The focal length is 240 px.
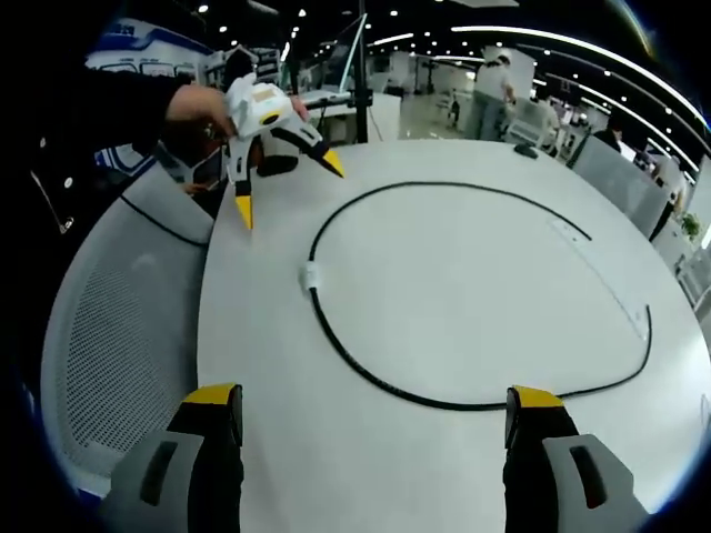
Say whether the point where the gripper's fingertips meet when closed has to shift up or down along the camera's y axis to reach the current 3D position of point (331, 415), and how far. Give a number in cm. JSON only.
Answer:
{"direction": "down", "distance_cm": 5.0}

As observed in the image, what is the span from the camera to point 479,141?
661 mm

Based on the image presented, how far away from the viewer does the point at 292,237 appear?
309mm

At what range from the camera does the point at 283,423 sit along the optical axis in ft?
0.513

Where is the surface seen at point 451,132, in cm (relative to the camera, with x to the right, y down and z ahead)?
(134.3, -218.8, 293.3)

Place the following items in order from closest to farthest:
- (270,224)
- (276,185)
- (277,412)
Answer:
(277,412) < (270,224) < (276,185)

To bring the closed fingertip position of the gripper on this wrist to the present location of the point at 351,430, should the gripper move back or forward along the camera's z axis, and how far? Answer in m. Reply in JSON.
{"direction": "forward", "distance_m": 0.029}

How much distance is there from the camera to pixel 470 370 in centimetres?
18.3

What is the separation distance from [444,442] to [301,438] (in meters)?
0.113

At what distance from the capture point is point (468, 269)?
0.262 m

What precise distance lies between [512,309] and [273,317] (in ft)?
0.843

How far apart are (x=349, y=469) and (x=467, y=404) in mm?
108

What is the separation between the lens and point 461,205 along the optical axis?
35.6cm

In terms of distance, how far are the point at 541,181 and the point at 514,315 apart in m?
0.511

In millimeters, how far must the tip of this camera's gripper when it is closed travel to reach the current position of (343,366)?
71

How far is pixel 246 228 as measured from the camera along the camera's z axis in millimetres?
330

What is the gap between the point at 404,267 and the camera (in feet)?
0.875

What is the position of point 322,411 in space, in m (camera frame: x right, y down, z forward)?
(-0.033, 0.109, 0.165)

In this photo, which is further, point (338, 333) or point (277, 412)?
point (338, 333)

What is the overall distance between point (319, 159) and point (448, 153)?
0.397 metres

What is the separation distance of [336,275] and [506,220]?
0.293 meters

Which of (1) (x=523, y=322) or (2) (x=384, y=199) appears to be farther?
(2) (x=384, y=199)

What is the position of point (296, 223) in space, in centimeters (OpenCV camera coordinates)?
(-9.9, -7.6, 33.0)

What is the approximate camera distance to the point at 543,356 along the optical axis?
0.180 metres

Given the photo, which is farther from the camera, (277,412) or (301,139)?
(301,139)

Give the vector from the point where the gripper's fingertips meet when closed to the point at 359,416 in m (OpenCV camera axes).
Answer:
(-0.007, 0.050, 0.037)

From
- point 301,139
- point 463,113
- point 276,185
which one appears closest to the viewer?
point 301,139
